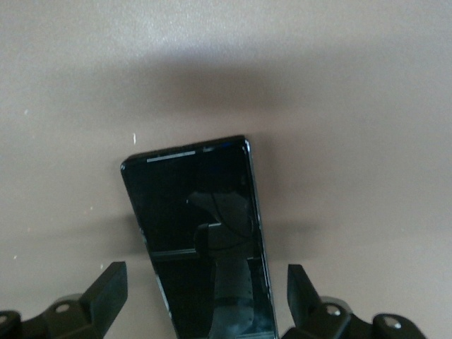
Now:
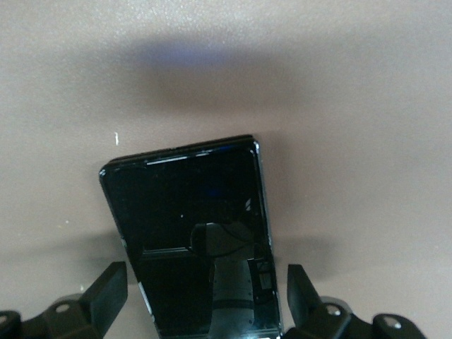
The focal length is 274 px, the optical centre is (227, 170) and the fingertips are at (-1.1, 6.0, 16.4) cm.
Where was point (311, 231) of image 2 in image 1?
[296, 215]
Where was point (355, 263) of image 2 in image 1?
[336, 243]
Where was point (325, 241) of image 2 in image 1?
[309, 224]
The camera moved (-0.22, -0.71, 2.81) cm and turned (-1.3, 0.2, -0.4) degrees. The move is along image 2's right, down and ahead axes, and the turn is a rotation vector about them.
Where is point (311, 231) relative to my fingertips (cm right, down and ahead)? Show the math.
Same point in image 1: (296, 215)
Lens distortion: small
Without the rotation = (296, 215) rotated by (1.3, -0.2, 0.4) degrees = (294, 209)
Shift in y = 209 - 231 = -22 px
Pixels from centre = 209 - 170 = 39 px
Depth = (focal length * move down - pixels from centre * move ahead) / shift = (274 * (-0.71) - 39 * 2.81) / (-22) = (-194.54 - 109.59) / (-22) = -304.13 / (-22) = 13.8 cm
Right of the camera = (x - centre x) * depth / focal length = (311 - 227) * 13.8 / 274 = 4.2 cm
Down from the camera = (y - centre y) * depth / focal length = (231 - 170) * 13.8 / 274 = 3.1 cm
From the fingertips = (right, down, depth) - fingertips = (4.2, 3.1, 13.8) - (-1.1, 6.0, 16.4) = (5.3, -2.9, -2.6) cm
Is that point where the fingertips would close? no
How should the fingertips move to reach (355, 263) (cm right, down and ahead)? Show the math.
Same point in image 1: (336, 243)
Lens distortion: small
Without the rotation = (336, 243) rotated by (1.3, -0.2, 0.4) degrees = (334, 237)
Shift in y = 237 - 263 = -26 px
Pixels from centre = 237 - 170 = 67 px
Depth = (focal length * move down - pixels from centre * move ahead) / shift = (274 * (-0.71) - 67 * 2.81) / (-26) = (-194.54 - 188.27) / (-26) = -382.81 / (-26) = 14.7 cm
Right of the camera = (x - centre x) * depth / focal length = (355 - 227) * 14.7 / 274 = 6.9 cm
Down from the camera = (y - centre y) * depth / focal length = (263 - 170) * 14.7 / 274 = 5.0 cm
From the fingertips = (right, down, depth) - fingertips = (6.9, 5.0, 14.7) - (-1.1, 6.0, 16.4) = (8.0, -1.0, -1.7) cm
Is that point where the fingertips would close? no
